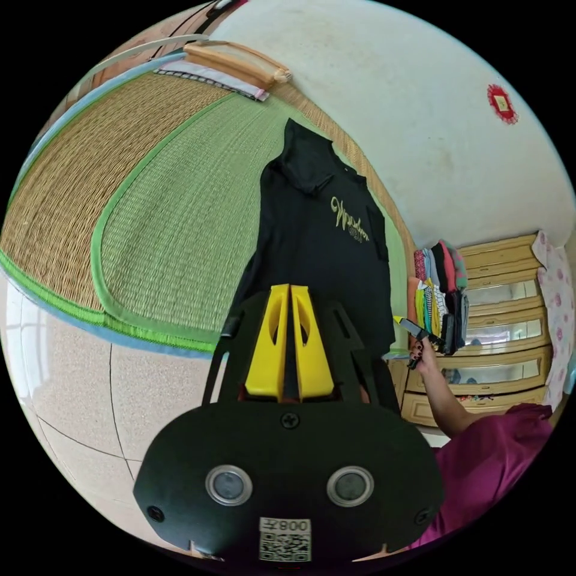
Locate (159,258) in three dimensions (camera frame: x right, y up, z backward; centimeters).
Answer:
(-15.4, 4.2, -16.1)

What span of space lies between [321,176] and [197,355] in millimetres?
492

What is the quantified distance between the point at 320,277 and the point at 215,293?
0.203 metres

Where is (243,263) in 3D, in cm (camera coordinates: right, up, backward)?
(-6.8, 4.3, -23.2)

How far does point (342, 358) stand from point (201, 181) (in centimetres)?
28.4

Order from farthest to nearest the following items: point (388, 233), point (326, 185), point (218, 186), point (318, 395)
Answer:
1. point (388, 233)
2. point (326, 185)
3. point (218, 186)
4. point (318, 395)

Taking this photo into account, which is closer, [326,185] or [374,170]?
[326,185]

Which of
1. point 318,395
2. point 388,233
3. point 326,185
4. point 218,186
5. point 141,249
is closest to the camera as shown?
point 318,395

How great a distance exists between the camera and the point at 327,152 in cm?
43.6

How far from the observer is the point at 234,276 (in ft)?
0.726

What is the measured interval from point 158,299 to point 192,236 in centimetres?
8.9

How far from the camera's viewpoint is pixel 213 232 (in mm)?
208

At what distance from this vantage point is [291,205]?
30.4 cm

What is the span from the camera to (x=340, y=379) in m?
0.064

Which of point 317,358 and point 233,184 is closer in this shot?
point 317,358

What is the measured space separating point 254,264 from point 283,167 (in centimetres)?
23.9

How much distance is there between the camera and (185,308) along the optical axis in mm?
175

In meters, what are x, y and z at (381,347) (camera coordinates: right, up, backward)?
(0.296, -0.175, -0.489)

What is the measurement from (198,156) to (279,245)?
0.684 ft

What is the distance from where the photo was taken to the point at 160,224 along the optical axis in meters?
0.162

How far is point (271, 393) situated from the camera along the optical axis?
0.199 feet

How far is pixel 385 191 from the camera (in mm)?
881

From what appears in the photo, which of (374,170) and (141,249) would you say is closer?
(141,249)
